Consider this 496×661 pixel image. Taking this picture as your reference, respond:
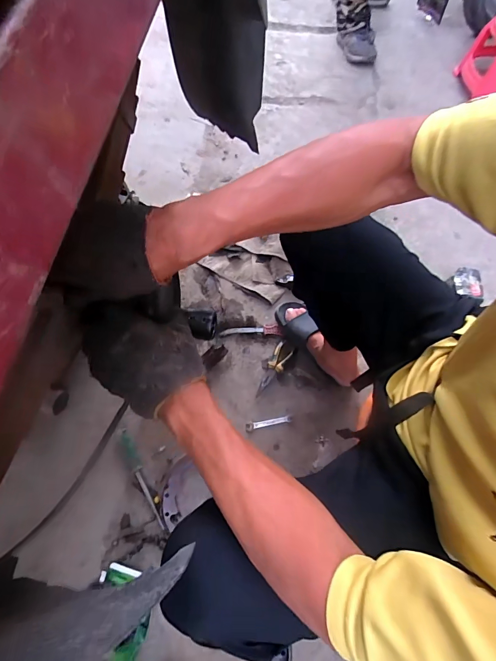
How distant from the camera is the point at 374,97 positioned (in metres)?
1.43

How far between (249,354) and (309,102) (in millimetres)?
1087

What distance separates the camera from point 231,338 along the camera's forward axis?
97.5 cm

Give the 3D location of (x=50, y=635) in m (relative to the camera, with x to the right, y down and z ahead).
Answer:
(-0.105, 0.162, 0.191)

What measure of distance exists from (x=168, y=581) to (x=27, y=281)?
9.82 inches

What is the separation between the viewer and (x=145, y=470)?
2.699ft

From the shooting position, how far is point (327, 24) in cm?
169.1

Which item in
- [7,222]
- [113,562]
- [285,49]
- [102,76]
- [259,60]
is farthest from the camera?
[285,49]

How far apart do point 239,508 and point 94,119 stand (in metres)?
0.33

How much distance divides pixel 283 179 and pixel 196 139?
42.58 inches

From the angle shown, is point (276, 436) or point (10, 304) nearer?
point (10, 304)

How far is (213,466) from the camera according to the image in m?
0.37

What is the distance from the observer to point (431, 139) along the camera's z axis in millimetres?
308

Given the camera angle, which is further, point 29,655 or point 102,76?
point 29,655

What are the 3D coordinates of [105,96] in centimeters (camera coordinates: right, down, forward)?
(-5.9, -9.7, 15.0)

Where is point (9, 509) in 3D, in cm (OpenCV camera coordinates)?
(-47.1, 35.3, 71.4)

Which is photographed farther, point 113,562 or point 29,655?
point 113,562

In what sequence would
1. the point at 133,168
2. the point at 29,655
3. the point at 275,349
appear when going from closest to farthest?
the point at 29,655 < the point at 275,349 < the point at 133,168

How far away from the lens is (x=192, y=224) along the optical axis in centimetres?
33.8

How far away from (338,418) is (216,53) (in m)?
0.79

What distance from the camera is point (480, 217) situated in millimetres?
319

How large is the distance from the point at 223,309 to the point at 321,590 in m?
0.78

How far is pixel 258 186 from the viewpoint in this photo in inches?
13.18
